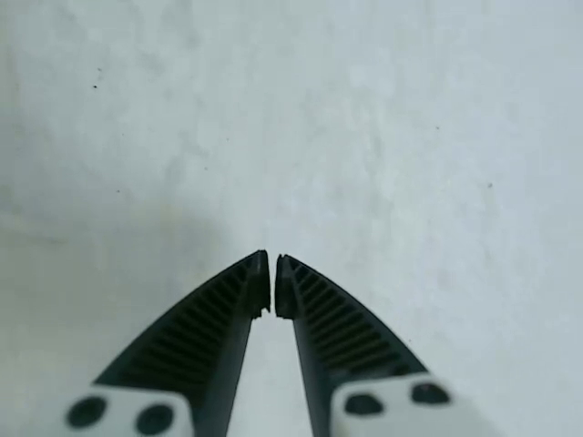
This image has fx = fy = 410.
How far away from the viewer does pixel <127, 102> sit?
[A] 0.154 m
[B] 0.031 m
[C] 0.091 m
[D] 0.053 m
[A] 0.154 m

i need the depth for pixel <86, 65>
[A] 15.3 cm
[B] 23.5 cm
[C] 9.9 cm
[A] 15.3 cm

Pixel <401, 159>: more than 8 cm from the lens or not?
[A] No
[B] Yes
[B] Yes

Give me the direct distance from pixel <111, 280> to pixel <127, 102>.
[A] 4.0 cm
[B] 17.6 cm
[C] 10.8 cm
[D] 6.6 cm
[D] 6.6 cm

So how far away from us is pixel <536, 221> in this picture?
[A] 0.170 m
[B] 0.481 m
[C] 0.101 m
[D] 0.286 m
[A] 0.170 m

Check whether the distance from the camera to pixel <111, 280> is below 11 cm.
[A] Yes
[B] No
[B] No

